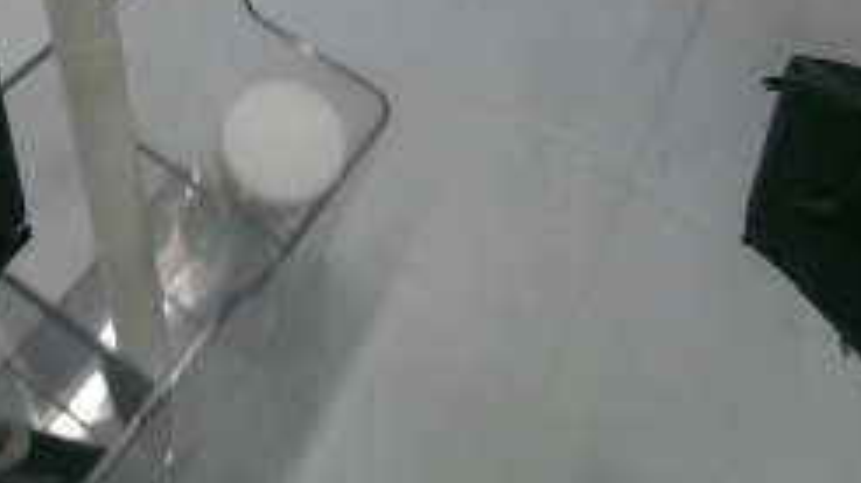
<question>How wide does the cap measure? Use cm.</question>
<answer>About 2.6 centimetres.</answer>
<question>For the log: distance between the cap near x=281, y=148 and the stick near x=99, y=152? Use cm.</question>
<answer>About 3.8 centimetres.</answer>
